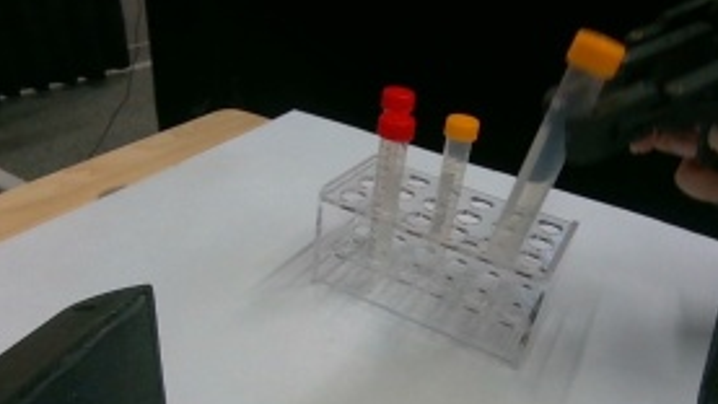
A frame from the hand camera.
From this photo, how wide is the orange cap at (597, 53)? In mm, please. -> 20 mm
